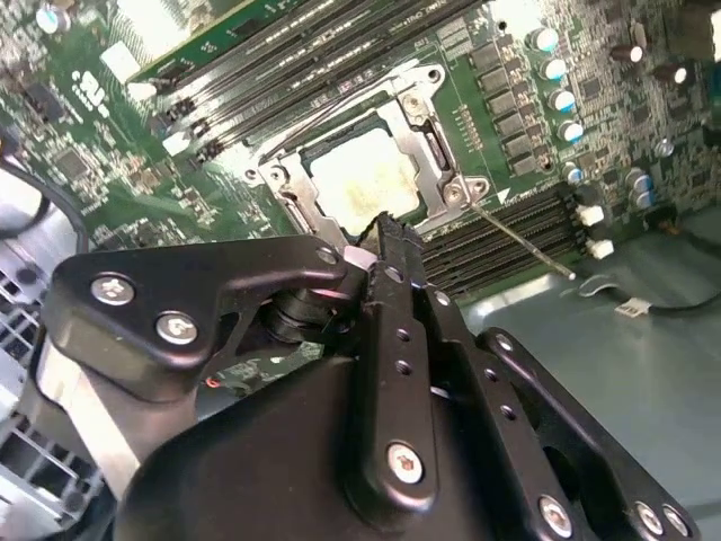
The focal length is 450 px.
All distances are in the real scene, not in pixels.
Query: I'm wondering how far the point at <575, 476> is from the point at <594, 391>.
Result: About 3.9 inches.
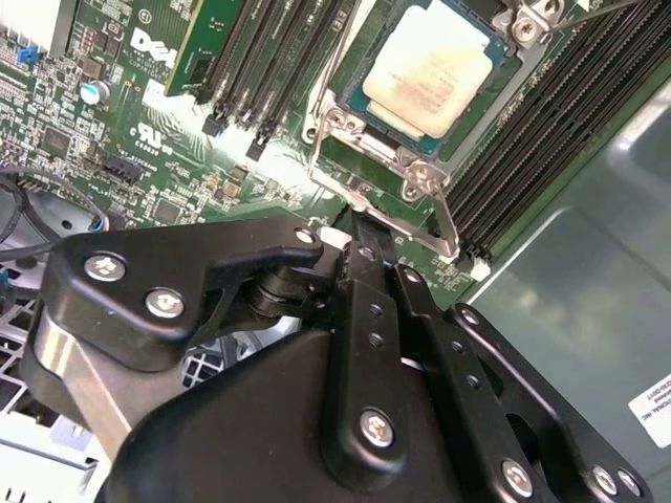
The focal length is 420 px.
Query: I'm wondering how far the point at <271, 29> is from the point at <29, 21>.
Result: About 3.7 inches.
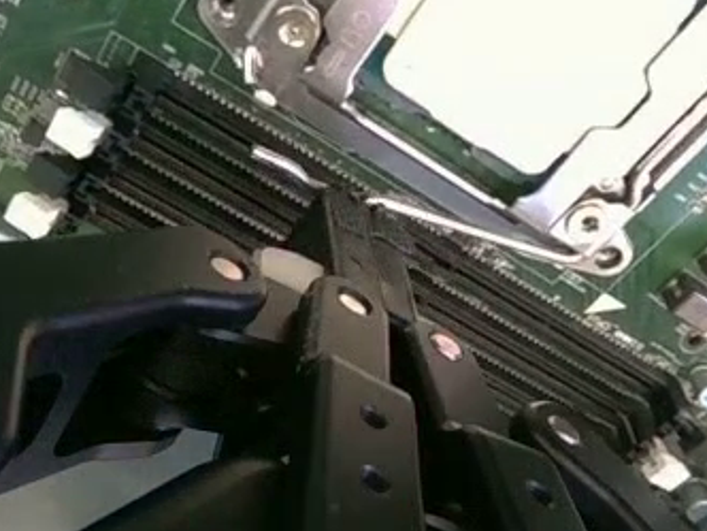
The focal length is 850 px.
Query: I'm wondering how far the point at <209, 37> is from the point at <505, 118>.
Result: About 2.2 inches.
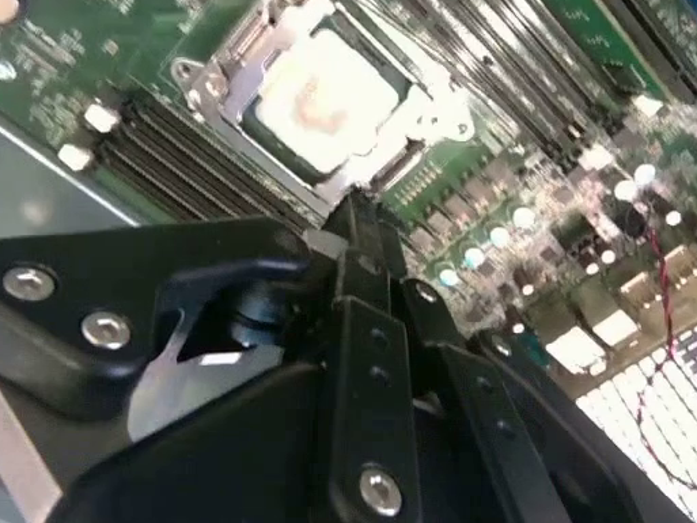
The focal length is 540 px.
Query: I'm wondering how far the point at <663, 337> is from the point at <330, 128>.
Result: About 6.3 inches.
